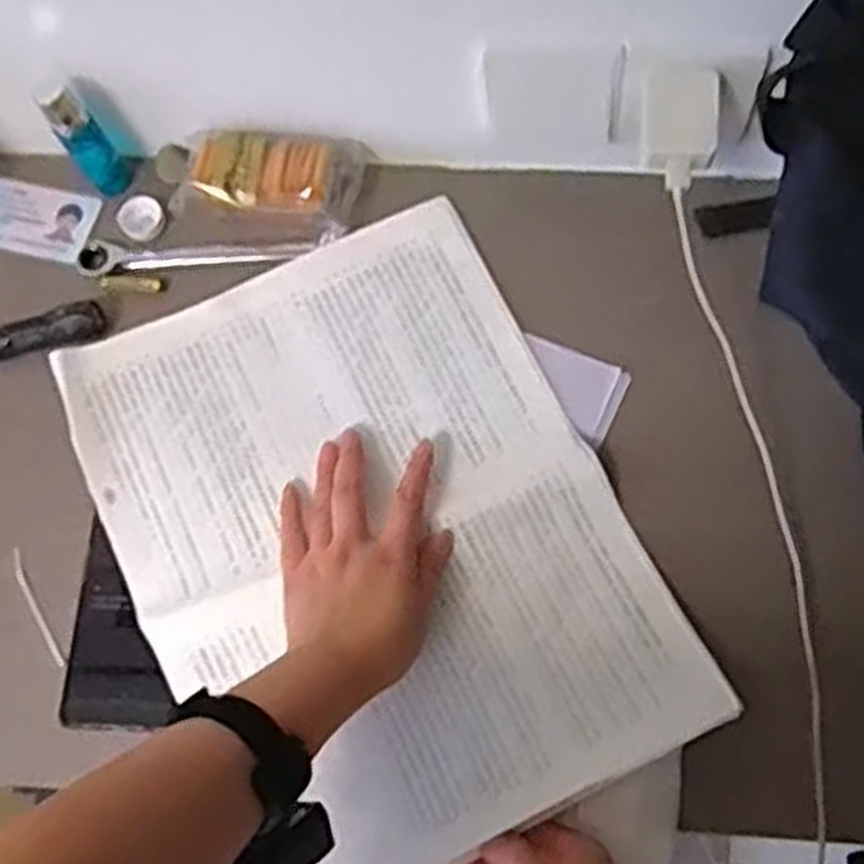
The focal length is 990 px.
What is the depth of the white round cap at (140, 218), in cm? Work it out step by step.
Opposite edges: (115, 217), (165, 217)
True span ≈ 3.7 cm
Span in pixels = 165 − 115 = 50 px
Distance from the camera = focal length × true span ÷ span in pixels = 990 × 3.7 ÷ 50 = 73.3 cm
